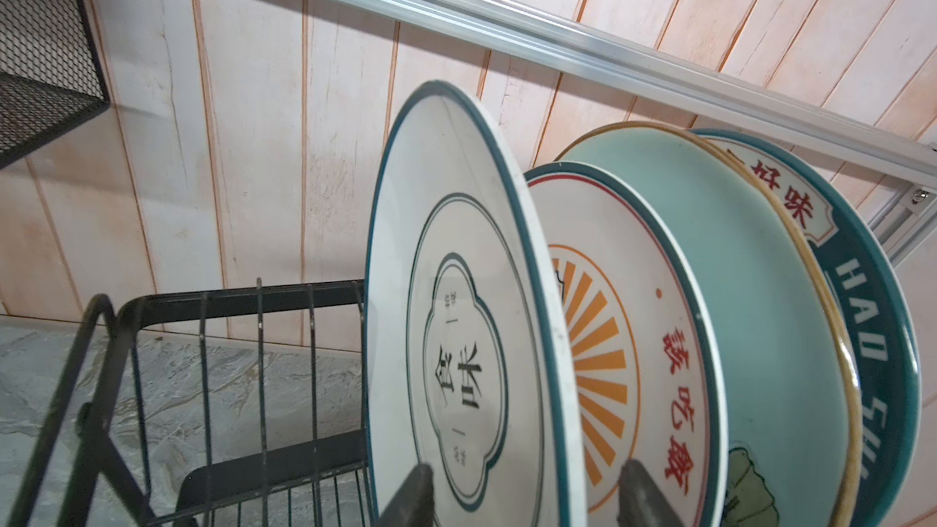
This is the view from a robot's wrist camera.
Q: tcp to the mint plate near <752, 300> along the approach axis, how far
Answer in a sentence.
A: That'd be 2.1 inches.
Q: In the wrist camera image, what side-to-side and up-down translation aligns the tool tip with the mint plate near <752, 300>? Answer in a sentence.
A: That's 3.0 inches right and 0.4 inches up.
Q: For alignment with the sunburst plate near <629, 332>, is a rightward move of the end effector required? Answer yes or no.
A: yes
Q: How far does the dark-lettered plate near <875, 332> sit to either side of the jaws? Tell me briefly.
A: Looks like 4.9 inches right.
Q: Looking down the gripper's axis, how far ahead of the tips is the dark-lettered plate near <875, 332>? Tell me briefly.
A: Estimated 2.2 inches.
